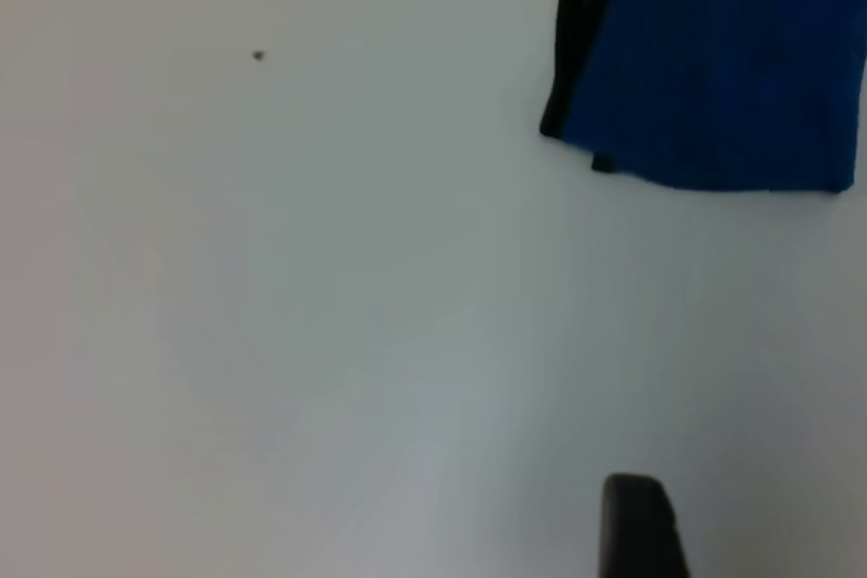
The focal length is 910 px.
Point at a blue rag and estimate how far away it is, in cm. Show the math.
Position in the image: (712, 48)
Edges: (556, 53), (865, 57)
Size in pixels = sqrt((865 - 556)^2 + (57 - 53)^2) = 309 px
True size: about 11.3 cm
Depth = focal length * true size / size in pixels = 910 * 11.3 / 309 = 33.3 cm
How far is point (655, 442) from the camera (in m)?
0.331
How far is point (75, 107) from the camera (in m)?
0.355
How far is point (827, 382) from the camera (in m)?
0.332
